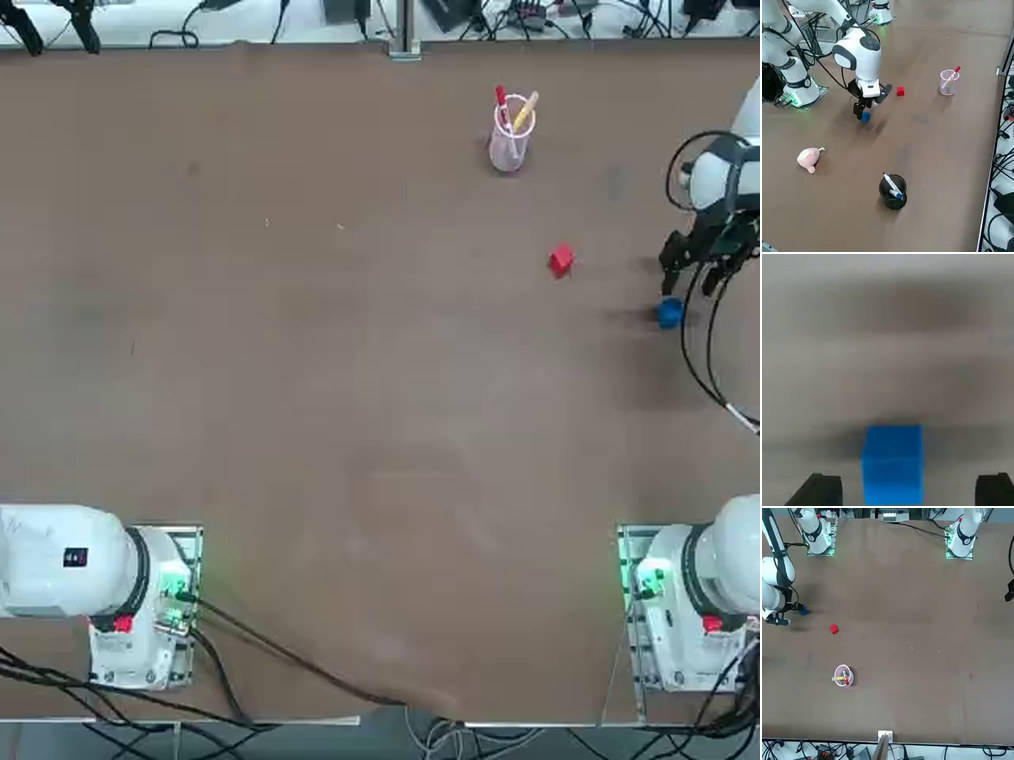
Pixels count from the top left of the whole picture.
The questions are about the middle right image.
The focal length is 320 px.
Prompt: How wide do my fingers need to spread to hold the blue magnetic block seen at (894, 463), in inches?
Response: It measures about 1.4 inches.

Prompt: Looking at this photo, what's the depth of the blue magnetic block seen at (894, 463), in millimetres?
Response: 178 millimetres, roughly.

